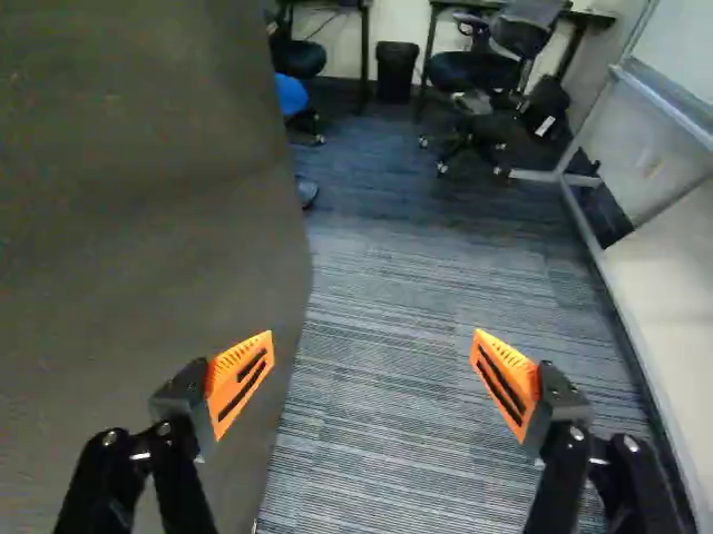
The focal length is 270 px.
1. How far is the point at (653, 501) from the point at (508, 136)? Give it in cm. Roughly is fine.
~258 cm
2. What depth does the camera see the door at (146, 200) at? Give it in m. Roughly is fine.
~0.30 m
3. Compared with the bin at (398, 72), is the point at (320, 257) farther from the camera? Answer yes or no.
no
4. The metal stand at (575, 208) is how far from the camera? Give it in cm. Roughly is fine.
~140 cm
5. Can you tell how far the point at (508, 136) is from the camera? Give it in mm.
~2110 mm
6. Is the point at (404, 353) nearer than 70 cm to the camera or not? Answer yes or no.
no
